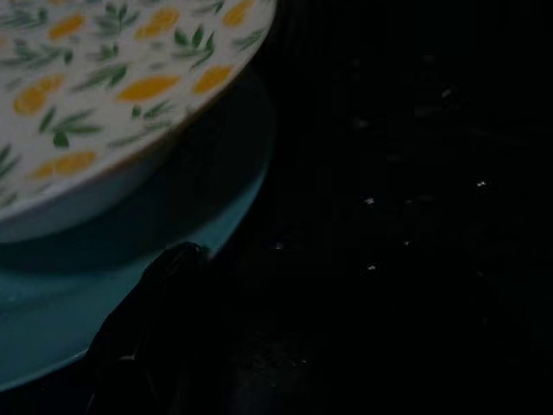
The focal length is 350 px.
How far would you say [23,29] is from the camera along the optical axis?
0.161 metres

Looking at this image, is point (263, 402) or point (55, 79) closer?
point (263, 402)

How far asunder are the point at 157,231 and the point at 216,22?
0.259 feet

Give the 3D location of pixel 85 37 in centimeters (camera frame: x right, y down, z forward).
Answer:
(-8.2, -7.1, 14.9)

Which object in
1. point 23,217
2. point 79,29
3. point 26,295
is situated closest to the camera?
point 23,217

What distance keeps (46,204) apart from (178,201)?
0.048m

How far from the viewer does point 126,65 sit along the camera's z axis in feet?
0.426

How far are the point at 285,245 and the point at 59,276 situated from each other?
0.076 metres

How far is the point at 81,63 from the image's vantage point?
0.138 m

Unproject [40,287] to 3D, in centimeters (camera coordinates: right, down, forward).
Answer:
(-7.8, 2.7, 11.5)

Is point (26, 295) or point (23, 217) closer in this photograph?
point (23, 217)

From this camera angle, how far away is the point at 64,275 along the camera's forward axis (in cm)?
11.7

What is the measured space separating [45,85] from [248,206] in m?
0.090

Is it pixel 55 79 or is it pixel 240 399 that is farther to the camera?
pixel 55 79

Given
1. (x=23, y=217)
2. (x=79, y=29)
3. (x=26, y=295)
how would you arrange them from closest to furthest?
(x=23, y=217) → (x=26, y=295) → (x=79, y=29)

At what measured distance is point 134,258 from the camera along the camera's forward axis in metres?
0.117

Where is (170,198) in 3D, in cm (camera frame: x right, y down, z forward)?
(-4.0, -0.3, 13.0)

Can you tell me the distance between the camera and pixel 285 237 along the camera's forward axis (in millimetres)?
121

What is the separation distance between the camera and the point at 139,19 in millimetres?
149

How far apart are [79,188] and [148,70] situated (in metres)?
0.057

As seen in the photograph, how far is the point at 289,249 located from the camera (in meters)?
0.118

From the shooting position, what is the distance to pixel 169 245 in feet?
0.382

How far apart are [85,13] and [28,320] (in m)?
0.138
